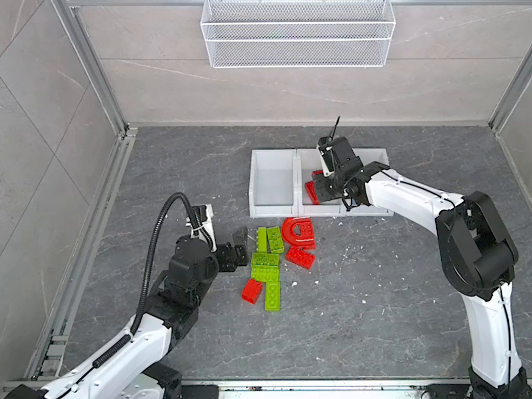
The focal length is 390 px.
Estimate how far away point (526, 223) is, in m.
1.019
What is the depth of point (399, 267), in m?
0.936
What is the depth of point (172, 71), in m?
1.110
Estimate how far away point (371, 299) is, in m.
0.888
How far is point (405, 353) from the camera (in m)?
0.815
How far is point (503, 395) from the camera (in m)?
0.633
